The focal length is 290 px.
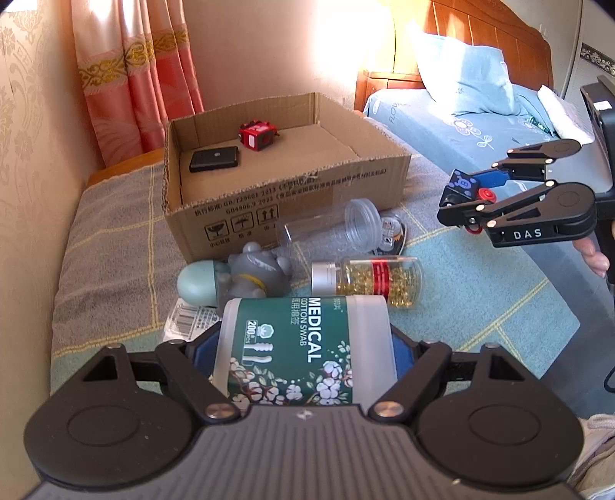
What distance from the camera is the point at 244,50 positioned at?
870mm

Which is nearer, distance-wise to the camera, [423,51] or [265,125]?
[265,125]

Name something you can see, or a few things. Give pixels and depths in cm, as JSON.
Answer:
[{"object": "grey figurine", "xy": [254, 273], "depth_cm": 22.1}, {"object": "cotton swab box", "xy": [304, 342], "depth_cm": 12.1}, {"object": "black case", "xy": [214, 159], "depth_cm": 36.8}, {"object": "red toy", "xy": [256, 137], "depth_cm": 38.0}, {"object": "open cardboard box", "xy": [292, 192], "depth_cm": 25.2}, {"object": "bed", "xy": [481, 127], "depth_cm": 83.1}]

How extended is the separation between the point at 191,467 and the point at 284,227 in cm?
21.1

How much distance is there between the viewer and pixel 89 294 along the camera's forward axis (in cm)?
23.5

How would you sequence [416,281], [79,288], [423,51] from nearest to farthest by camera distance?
[416,281]
[79,288]
[423,51]

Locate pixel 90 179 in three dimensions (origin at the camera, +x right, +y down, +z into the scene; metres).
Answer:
(-0.390, -0.143, 0.401)

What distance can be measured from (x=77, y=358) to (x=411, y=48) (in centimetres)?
136.2

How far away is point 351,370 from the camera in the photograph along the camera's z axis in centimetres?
11.2

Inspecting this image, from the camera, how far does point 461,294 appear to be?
0.256m

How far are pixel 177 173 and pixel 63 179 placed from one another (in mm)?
218

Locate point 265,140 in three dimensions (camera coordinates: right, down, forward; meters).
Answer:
(-0.057, -0.174, 0.399)

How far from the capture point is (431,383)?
0.070 metres

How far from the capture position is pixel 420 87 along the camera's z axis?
3.351ft

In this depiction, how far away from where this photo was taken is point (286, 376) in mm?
111

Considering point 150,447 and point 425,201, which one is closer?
point 150,447

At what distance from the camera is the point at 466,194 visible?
223mm

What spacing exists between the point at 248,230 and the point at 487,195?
0.742 ft
